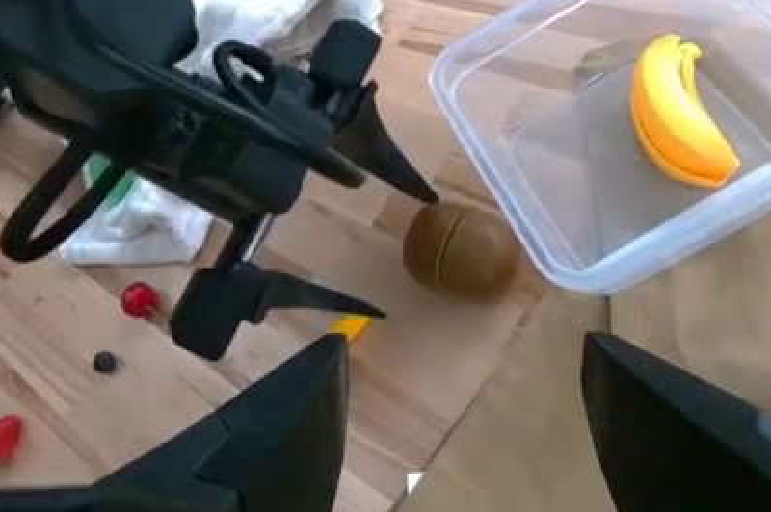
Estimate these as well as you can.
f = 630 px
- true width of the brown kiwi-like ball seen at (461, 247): 64 millimetres
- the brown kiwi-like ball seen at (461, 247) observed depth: 342 millimetres
